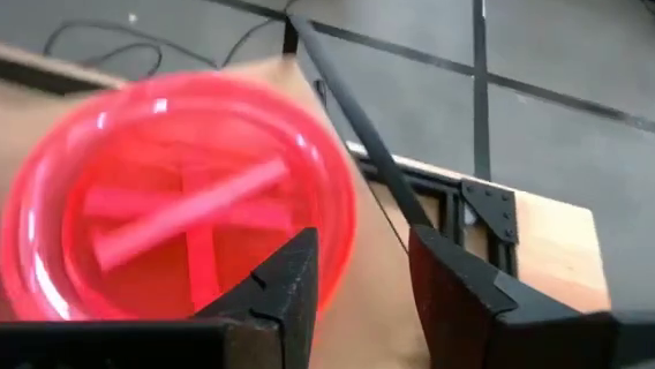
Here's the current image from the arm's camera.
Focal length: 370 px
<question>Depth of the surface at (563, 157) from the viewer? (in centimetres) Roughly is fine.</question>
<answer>166 cm</answer>
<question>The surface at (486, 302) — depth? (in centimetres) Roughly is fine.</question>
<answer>6 cm</answer>
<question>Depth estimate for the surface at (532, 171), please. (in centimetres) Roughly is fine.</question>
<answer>159 cm</answer>
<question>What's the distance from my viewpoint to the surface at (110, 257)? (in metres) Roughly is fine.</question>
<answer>0.15 m</answer>
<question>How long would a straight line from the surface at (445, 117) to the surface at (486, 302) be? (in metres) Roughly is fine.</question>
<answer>1.69 m</answer>
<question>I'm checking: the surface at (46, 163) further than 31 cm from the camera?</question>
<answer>no</answer>
